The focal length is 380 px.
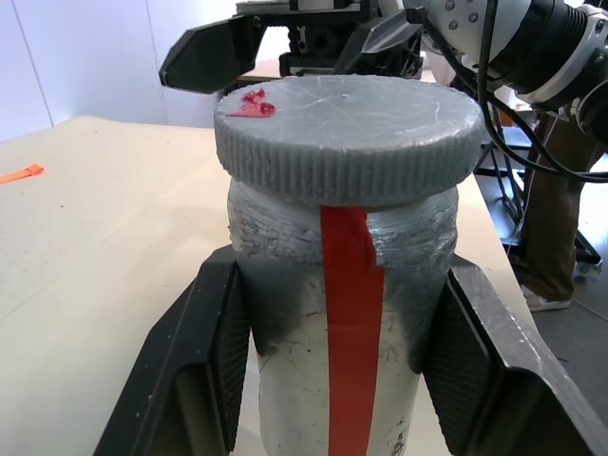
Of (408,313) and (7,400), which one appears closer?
(408,313)

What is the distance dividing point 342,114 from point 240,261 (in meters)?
0.034

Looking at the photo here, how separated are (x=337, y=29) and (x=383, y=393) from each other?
17.3cm

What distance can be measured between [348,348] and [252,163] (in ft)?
0.124

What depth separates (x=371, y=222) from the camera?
0.060 metres

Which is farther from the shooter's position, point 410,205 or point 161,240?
point 161,240

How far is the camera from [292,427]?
0.285 ft

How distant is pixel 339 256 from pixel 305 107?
0.029 m

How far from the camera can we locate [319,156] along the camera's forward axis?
5.5cm

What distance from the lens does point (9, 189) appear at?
487 mm

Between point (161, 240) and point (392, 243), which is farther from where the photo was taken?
point (161, 240)

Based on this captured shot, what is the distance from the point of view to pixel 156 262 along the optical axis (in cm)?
34.8

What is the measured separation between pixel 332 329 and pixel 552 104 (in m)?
0.259

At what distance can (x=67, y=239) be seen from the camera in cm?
38.2

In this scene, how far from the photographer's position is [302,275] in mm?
64

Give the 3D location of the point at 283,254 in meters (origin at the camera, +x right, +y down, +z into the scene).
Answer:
(-0.004, 0.004, 0.065)

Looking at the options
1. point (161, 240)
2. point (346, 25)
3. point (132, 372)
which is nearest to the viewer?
point (132, 372)

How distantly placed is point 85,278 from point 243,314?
1.013ft

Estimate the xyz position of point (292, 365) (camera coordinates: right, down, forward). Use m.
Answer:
(-0.003, 0.028, 0.077)

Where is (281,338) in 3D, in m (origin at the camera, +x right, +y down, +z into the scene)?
(-0.005, 0.022, 0.074)

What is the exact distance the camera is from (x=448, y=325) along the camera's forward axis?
0.234 ft

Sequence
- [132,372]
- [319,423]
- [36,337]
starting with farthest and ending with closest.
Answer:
[36,337]
[319,423]
[132,372]

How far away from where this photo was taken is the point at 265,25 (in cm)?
18.1
